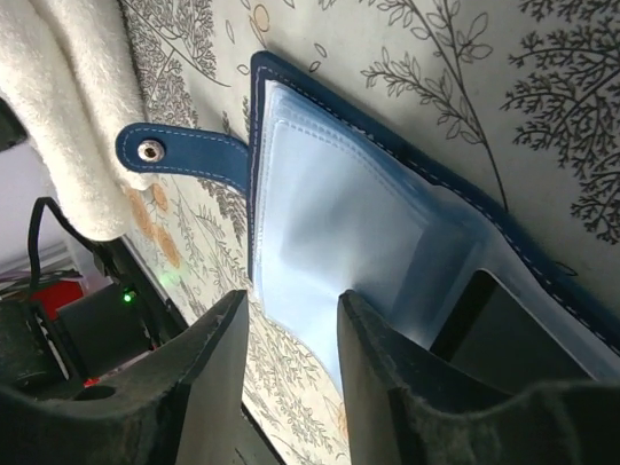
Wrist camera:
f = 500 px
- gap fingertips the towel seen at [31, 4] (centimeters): 17
